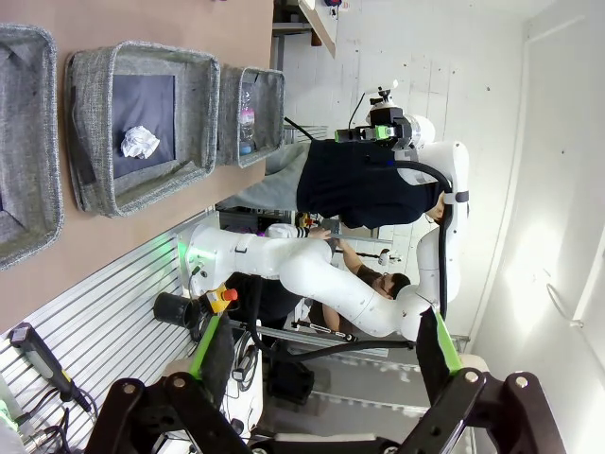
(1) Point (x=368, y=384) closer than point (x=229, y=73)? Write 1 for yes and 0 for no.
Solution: 0
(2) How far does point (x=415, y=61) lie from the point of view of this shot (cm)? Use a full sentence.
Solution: The depth of point (x=415, y=61) is 304.7 cm.
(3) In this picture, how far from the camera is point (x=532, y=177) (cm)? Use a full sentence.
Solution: In this image, the depth of point (x=532, y=177) is roughly 280.1 cm.
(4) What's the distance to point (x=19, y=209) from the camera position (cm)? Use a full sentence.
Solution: The distance between the camera and point (x=19, y=209) comes out to 28.8 cm.
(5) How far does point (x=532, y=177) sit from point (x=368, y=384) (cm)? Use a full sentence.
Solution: The direct distance between point (x=368, y=384) and point (x=532, y=177) works out to 271.3 cm.
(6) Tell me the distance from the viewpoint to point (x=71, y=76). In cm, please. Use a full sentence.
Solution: In camera coordinates, point (x=71, y=76) has a depth of 31.6 cm.
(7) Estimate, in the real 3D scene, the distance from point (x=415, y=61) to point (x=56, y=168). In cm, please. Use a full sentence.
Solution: The segment joining point (x=415, y=61) and point (x=56, y=168) has a length of 349.8 cm.
